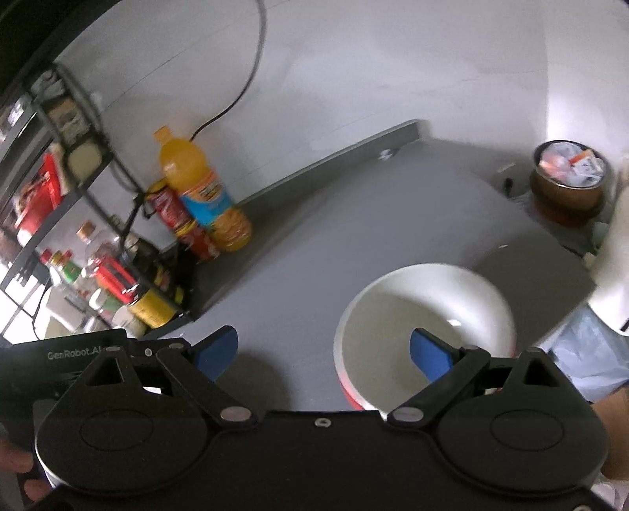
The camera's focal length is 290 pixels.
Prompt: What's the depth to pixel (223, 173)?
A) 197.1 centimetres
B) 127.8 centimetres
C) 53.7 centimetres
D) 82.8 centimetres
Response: C

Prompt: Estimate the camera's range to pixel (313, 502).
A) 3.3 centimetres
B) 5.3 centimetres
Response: A

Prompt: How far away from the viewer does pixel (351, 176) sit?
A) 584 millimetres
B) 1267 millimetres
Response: A

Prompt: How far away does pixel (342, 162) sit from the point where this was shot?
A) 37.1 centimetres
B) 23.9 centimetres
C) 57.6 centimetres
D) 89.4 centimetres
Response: C

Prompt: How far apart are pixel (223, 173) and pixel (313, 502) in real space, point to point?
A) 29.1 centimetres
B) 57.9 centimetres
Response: B

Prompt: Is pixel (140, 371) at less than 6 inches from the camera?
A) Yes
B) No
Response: A

